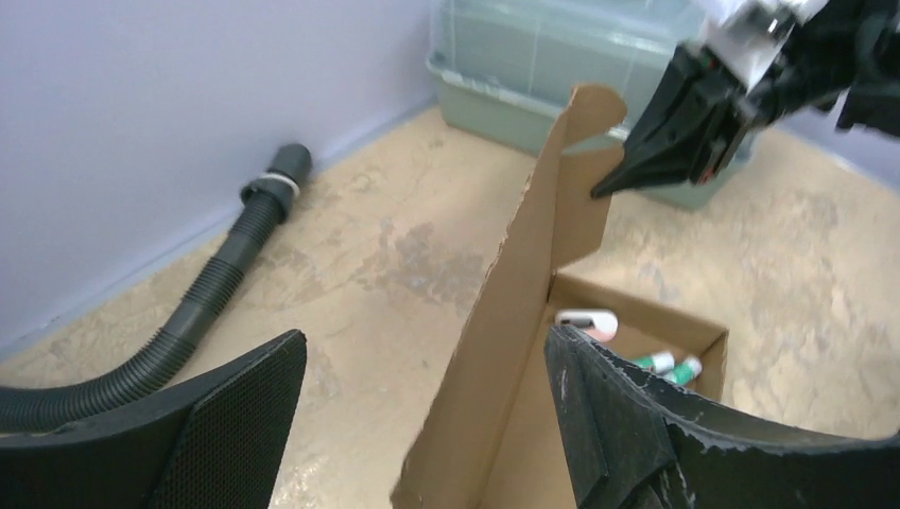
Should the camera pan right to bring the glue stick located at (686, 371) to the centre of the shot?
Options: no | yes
yes
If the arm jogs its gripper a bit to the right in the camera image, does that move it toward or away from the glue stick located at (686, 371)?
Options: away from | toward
toward
